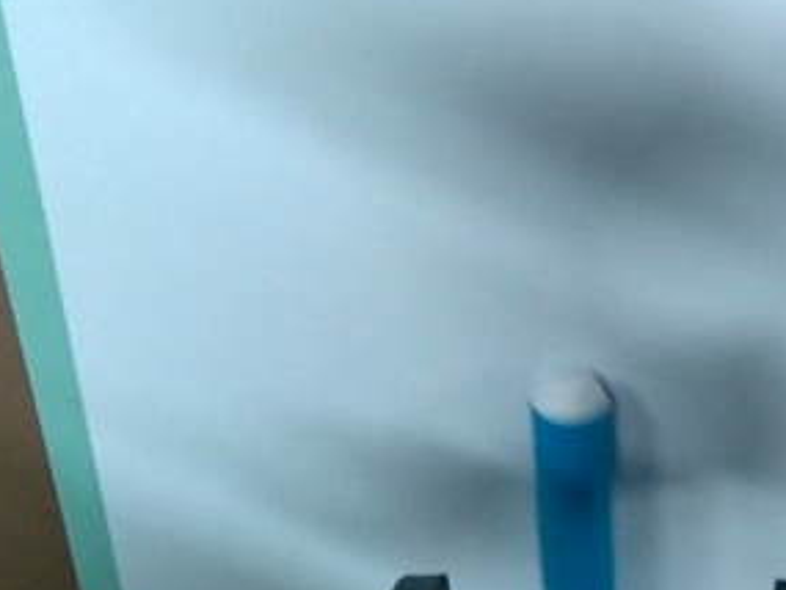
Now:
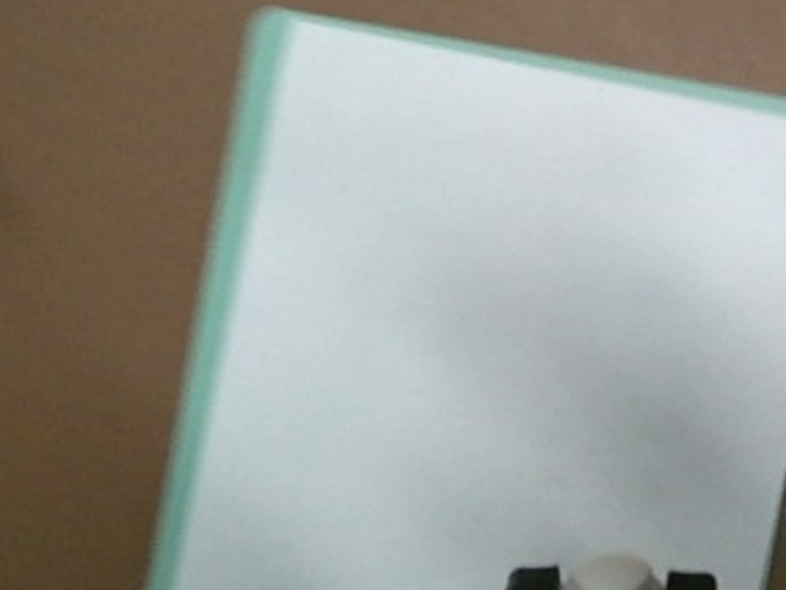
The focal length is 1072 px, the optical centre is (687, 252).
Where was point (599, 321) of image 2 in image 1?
[701, 61]
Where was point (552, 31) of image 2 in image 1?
out of view
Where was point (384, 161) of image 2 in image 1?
out of view
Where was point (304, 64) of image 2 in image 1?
out of view
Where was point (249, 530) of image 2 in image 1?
[217, 547]
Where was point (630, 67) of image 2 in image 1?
out of view
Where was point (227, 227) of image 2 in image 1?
out of view
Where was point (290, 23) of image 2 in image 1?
out of view
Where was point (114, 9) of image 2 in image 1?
out of view
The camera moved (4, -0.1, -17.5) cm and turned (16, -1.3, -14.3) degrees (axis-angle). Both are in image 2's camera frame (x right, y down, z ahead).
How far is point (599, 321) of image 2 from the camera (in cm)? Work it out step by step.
Same point in image 1: (701, 61)
Lens distortion: small
With the camera's turn undone = (701, 61) rotated by (-16, 1.3, 14.3) degrees = (734, 372)
Shift in x = 734 - 599 = 135 px
Pixels from centre = 734 - 687 = 47 px
Depth = (focal length * move right - pixels from centre * move ahead) / shift = (1072 * 4 - 47 * (-17.5)) / 135 = (4288 - (-822.5)) / 135 = 5110.5 / 135 = 37.9 cm
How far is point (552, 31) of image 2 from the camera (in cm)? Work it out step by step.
Same point in image 1: out of view, so can't triangulate
Estimated depth ≈ 38.5 cm
